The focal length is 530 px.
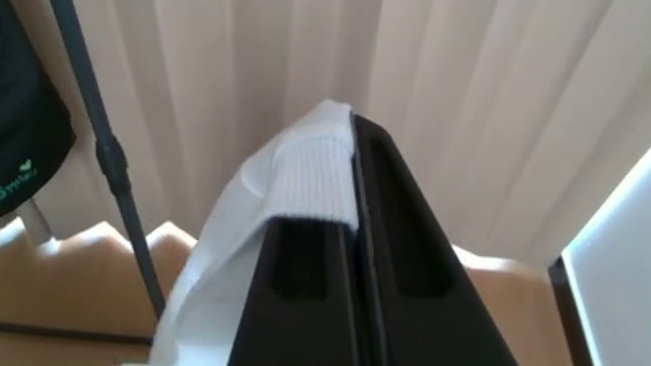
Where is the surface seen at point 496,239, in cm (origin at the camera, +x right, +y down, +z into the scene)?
(46.5, 15.2, 148.3)

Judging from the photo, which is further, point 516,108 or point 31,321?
point 31,321

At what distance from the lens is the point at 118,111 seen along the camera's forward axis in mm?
1168

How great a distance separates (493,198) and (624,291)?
347 millimetres

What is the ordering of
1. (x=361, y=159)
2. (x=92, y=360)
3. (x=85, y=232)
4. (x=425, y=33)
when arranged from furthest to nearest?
(x=85, y=232) → (x=92, y=360) → (x=425, y=33) → (x=361, y=159)

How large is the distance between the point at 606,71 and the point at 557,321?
0.76 meters

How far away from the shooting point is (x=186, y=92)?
1115 mm

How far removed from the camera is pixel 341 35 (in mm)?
1000

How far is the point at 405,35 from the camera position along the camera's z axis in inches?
38.78

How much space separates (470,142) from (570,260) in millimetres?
539

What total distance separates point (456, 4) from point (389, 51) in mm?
152

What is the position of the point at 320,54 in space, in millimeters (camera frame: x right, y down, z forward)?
(-11, -253, 1037)

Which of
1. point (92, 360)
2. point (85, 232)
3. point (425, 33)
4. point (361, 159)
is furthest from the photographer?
point (85, 232)

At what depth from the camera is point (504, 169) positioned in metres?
1.25

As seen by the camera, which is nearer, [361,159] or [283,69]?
[361,159]

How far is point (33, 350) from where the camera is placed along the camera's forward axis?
129.6cm

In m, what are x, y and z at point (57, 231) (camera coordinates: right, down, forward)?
(-0.739, 0.133, 1.433)

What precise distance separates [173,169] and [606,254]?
107.6 cm

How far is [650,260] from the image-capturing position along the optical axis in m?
1.16

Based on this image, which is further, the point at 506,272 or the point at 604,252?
the point at 506,272

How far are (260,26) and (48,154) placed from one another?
0.44 m

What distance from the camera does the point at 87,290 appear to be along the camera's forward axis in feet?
4.62

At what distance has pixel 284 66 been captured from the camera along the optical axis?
1060mm
